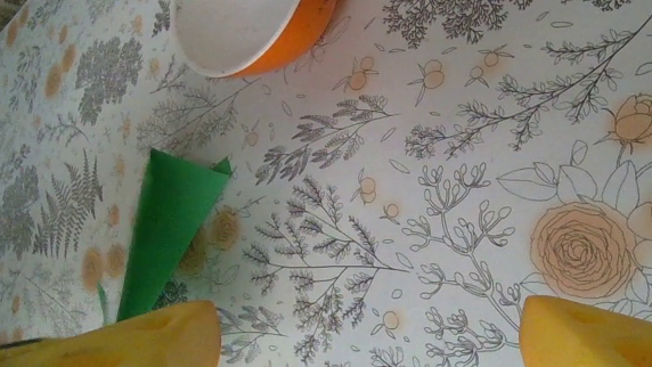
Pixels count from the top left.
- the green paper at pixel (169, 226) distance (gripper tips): 28.5 centimetres
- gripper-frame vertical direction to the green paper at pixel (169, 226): down
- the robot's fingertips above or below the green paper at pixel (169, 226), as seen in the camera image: below
